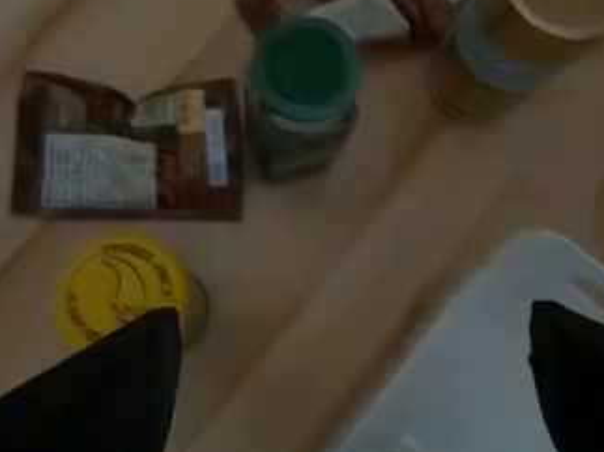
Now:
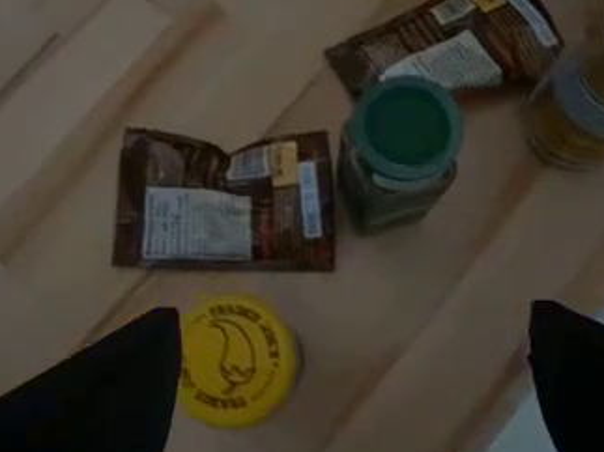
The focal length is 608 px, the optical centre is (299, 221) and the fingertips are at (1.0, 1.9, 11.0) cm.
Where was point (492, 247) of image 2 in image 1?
[397, 198]
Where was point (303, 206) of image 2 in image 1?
[210, 154]
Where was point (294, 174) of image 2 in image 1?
[200, 122]
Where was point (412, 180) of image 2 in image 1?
[312, 121]
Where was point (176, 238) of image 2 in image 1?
[78, 186]
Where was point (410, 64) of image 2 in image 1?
[320, 15]
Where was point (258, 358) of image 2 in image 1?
[150, 296]
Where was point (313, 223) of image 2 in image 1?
[219, 171]
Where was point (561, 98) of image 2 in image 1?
[463, 49]
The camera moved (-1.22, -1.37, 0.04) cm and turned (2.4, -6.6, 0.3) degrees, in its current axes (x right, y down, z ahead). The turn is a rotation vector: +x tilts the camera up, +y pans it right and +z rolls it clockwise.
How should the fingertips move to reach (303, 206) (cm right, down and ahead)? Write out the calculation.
Match in image 1: (210, 154)
Lens distortion: small
With the camera's turn undone = (210, 154) rotated by (-2.4, 6.6, -0.3) degrees = (281, 181)
Parallax in y = 181 − 206 = -25 px
Pixels from centre = 181 − 221 = -40 px
Depth = (focal length × move down − pixels from centre × move ahead) / parallax = (608 × (-1.37) − (-40) × 0.04) / (-25) = (-832.96 − (-1.6)) / (-25) = -831.36 / (-25) = 33.3 cm
Right of the camera = (x − centre x) × depth / focal length = (303 − 299) × 33.3 / 608 = 0.2 cm
Down from the camera = (y − centre y) × depth / focal length = (206 − 221) × 33.3 / 608 = -0.8 cm
Offset = (right, down, depth) − fingertips = (0.2, -0.8, 33.3) − (1.0, 1.9, 11.0) = (-0.8, -2.7, 22.3) cm
Is that point where the fingertips would close? no
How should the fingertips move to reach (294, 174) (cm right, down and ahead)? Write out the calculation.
Match in image 1: (200, 122)
Lens distortion: small
With the camera's turn undone = (200, 122) rotated by (-2.4, 6.6, -0.3) degrees = (271, 149)
Parallax in y = 149 − 174 = -25 px
Pixels from centre = 149 − 221 = -72 px
Depth = (focal length × move down − pixels from centre × move ahead) / parallax = (608 × (-1.37) − (-72) × 0.04) / (-25) = (-832.96 − (-2.88)) / (-25) = -830.08 / (-25) = 33.2 cm
Right of the camera = (x − centre x) × depth / focal length = (294 − 299) × 33.2 / 608 = -0.3 cm
Down from the camera = (y − centre y) × depth / focal length = (174 − 221) × 33.2 / 608 = -2.6 cm
Offset = (right, down, depth) − fingertips = (-0.3, -2.6, 33.2) − (1.0, 1.9, 11.0) = (-1.3, -4.5, 22.2) cm
Is that point where the fingertips would close? no
